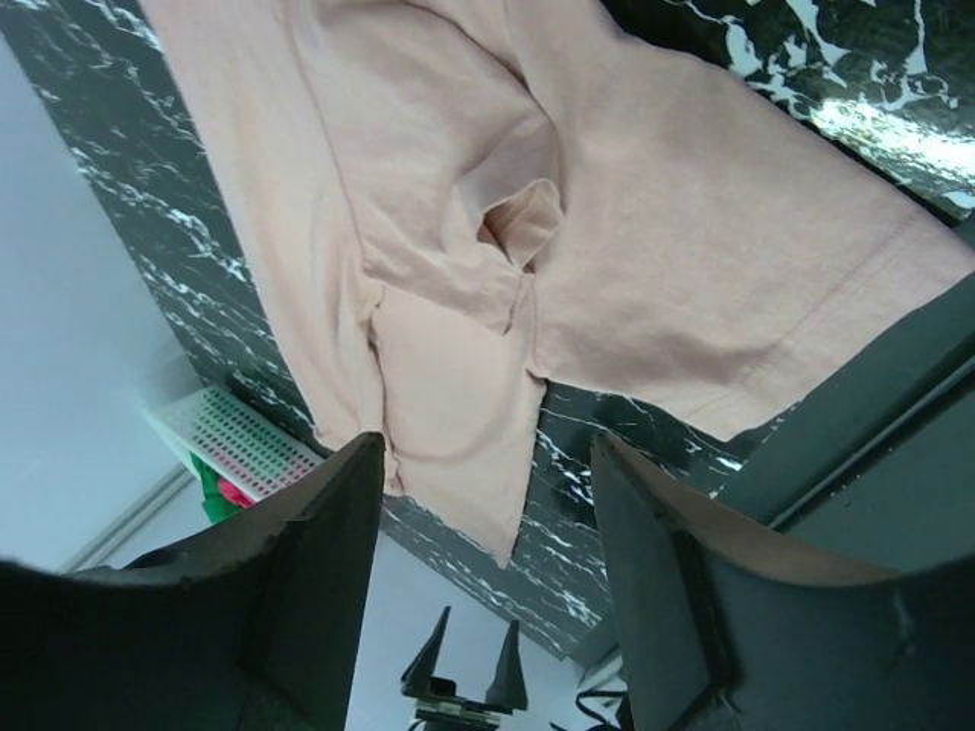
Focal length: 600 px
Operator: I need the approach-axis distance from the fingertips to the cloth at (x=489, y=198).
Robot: Roughly 13.3 cm.
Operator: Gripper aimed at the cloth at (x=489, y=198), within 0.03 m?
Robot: yes
